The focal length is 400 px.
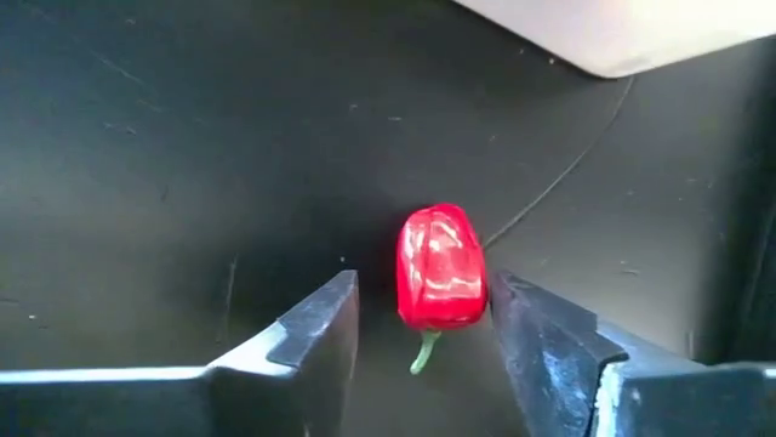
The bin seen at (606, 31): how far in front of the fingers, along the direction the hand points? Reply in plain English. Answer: 27 millimetres or so.
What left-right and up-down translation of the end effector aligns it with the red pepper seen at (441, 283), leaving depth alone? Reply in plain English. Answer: Move 3 millimetres right and 0 millimetres up.
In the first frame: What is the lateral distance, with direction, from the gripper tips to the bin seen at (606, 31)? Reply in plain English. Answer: That's 49 millimetres right.
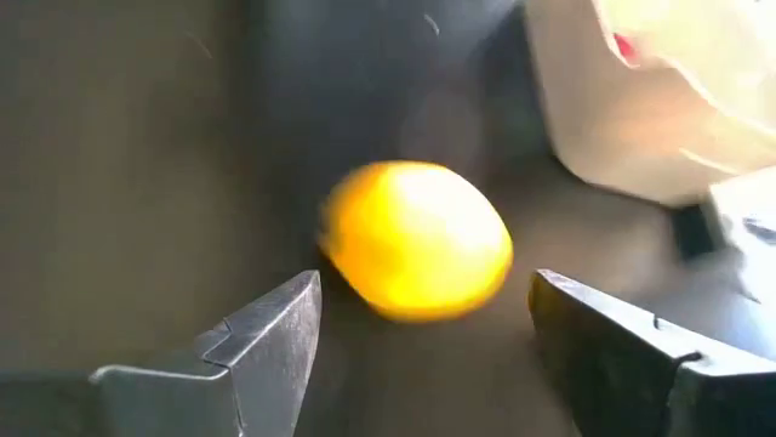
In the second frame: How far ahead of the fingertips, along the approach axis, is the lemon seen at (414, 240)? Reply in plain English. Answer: 6 millimetres along the approach axis.
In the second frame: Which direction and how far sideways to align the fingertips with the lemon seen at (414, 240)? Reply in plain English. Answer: Maybe 5 millimetres left.
